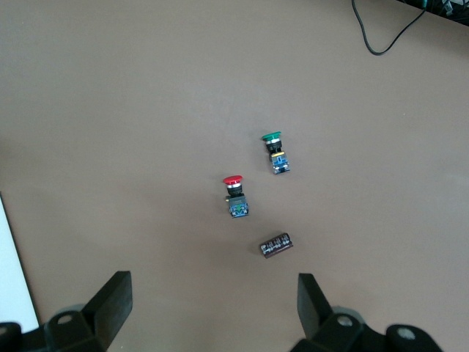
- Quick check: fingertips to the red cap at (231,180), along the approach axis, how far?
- About 387 millimeters.
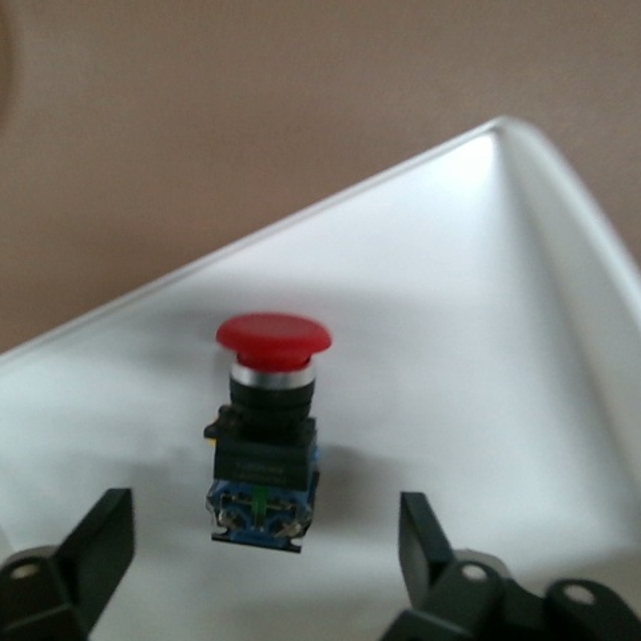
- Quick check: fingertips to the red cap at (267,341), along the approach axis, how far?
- About 19 millimeters.
